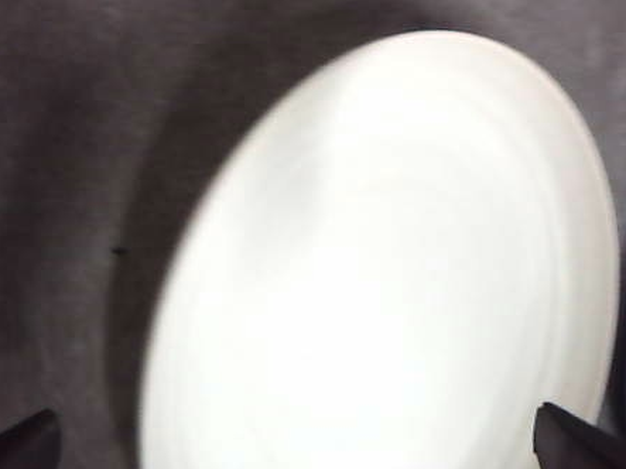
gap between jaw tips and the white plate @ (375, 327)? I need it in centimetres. 10.1 centimetres.
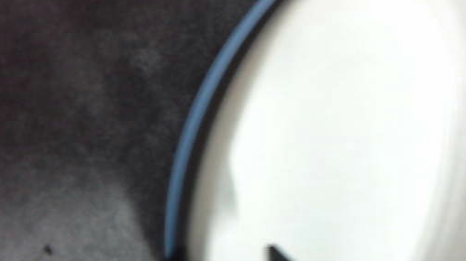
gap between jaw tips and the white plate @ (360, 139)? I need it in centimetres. 8.8 centimetres.
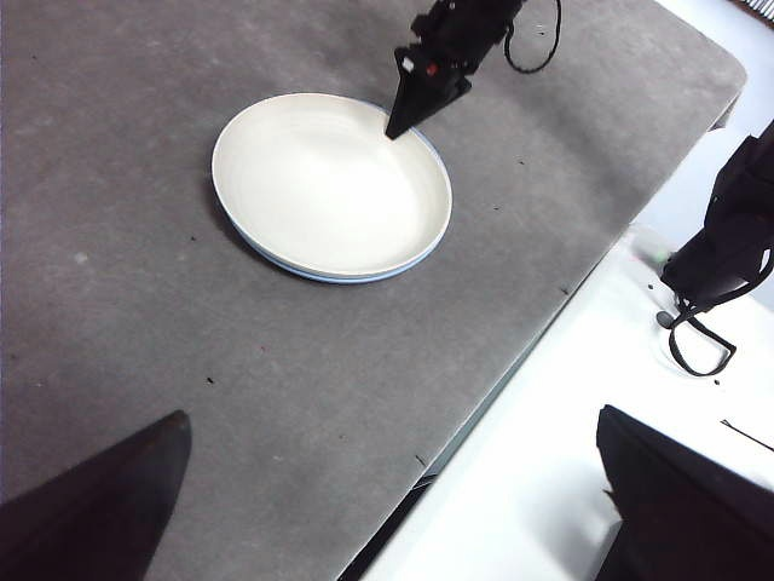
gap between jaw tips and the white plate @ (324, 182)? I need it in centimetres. 40.0 centimetres.
